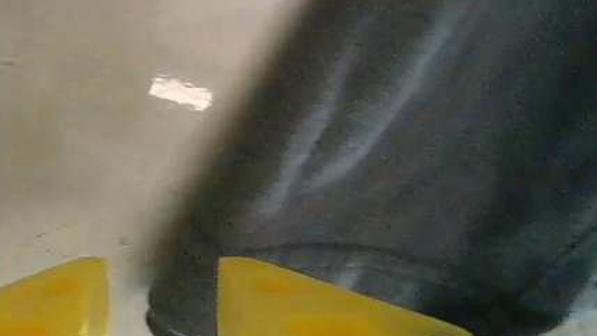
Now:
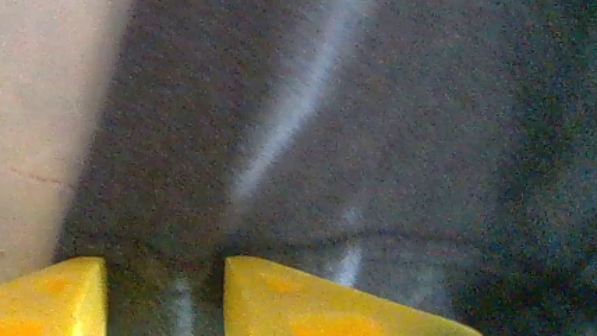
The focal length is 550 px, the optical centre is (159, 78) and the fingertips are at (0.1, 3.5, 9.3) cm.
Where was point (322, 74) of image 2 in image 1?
[380, 132]
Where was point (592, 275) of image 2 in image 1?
[527, 299]
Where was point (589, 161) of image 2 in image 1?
[542, 219]
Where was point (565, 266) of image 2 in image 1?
[509, 291]
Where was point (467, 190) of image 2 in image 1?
[452, 227]
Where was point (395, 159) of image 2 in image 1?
[404, 197]
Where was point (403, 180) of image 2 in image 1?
[405, 213]
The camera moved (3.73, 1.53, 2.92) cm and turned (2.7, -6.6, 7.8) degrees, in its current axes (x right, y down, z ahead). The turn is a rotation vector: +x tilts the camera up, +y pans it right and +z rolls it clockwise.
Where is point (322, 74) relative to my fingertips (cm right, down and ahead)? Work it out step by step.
Match in image 1: (380, 132)
Lens distortion: small
Without the rotation = (380, 132) rotated by (-2.7, 6.6, -7.8) degrees = (466, 125)
Parallax in x = 466 - 322 = 144 px
Pixels from centre = 466 - 159 = 307 px
Depth = (focal length · move right - pixels from centre · move ahead) / parallax = (550 · 3.73 - 307 · 2.92) / 144 = (2051.5 - 896.44) / 144 = 1155.06 / 144 = 8.0 cm
Right of the camera = (x - centre x) · depth / focal length = (322 - 159) · 8.0 / 550 = 2.4 cm
Down from the camera = (y - centre y) · depth / focal length = (74 - 78) · 8.0 / 550 = -0.1 cm
From the fingertips = (right, down, depth) - fingertips = (2.4, -0.1, 8.0) - (0.1, 3.5, 9.3) = (2.3, -3.6, -1.3) cm
Between the fingers? no
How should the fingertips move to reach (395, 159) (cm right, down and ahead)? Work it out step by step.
Match in image 1: (404, 197)
Lens distortion: small
Without the rotation = (404, 197) rotated by (-2.7, 6.6, -7.8) degrees = (505, 191)
Parallax in x = 505 - 395 = 110 px
Pixels from centre = 505 - 159 = 346 px
Depth = (focal length · move right - pixels from centre · move ahead) / parallax = (550 · 3.73 - 346 · 2.92) / 110 = (2051.5 - 1010.32) / 110 = 1041.18 / 110 = 9.5 cm
Right of the camera = (x - centre x) · depth / focal length = (395 - 159) · 9.5 / 550 = 4.1 cm
Down from the camera = (y - centre y) · depth / focal length = (159 - 78) · 9.5 / 550 = 1.4 cm
From the fingertips = (right, down, depth) - fingertips = (4.1, 1.4, 9.5) - (0.1, 3.5, 9.3) = (4.0, -2.1, 0.2) cm
Between the fingers? maybe
